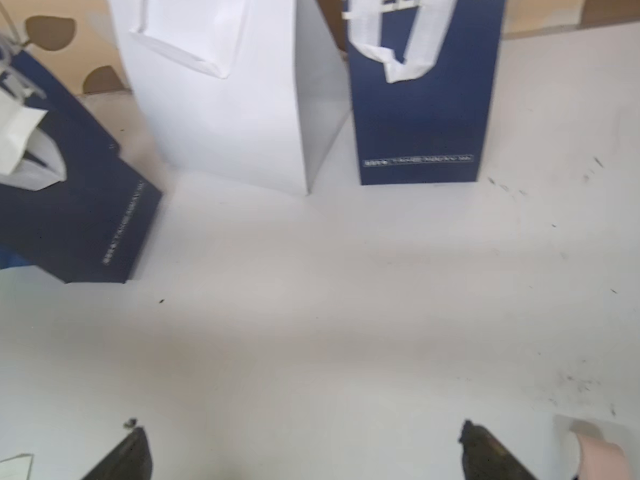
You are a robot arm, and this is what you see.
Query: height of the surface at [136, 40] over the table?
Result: 15 centimeters
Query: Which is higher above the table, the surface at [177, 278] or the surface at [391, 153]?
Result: the surface at [391, 153]
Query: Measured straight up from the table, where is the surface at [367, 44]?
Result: 15 centimeters
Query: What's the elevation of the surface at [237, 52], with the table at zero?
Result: 15 centimeters
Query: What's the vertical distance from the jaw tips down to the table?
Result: 22 centimeters
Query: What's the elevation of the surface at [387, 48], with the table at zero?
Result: 14 centimeters
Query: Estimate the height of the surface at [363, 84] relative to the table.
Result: 12 centimeters
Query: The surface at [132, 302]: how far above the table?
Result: 0 centimeters
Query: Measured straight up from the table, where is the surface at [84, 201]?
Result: 9 centimeters
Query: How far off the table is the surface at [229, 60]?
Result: 14 centimeters
